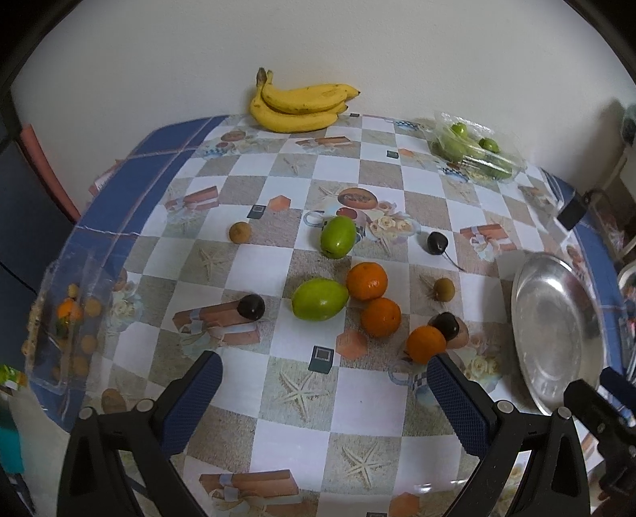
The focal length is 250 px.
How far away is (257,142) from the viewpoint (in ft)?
1.37

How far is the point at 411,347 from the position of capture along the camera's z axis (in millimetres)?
198

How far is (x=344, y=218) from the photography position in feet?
0.89

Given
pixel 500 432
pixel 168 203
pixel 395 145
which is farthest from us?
pixel 395 145

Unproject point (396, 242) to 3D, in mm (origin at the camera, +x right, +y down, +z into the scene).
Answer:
(95, -20, 289)

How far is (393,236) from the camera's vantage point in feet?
0.96

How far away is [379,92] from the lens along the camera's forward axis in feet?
1.43

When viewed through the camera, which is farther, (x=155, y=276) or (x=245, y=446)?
(x=155, y=276)

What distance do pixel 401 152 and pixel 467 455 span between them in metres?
0.46

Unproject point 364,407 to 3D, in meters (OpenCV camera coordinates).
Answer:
(0.042, 0.133, 0.190)

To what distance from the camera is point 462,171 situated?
1.229 feet

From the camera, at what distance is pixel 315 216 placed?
312mm

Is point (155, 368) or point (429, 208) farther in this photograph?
point (429, 208)

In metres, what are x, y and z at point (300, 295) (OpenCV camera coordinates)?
(-0.015, 0.033, 0.219)

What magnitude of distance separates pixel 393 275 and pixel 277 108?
0.38 meters

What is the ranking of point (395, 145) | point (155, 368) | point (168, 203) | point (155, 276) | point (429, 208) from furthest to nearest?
point (395, 145) > point (168, 203) > point (429, 208) > point (155, 276) > point (155, 368)

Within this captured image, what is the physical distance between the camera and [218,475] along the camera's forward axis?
149 mm

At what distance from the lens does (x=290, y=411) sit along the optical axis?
0.623 ft

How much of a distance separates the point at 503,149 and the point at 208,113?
2.306 ft

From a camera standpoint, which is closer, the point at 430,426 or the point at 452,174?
the point at 430,426

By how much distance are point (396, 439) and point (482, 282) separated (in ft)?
0.69

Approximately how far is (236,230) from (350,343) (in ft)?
0.58

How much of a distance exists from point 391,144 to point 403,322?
0.33 meters
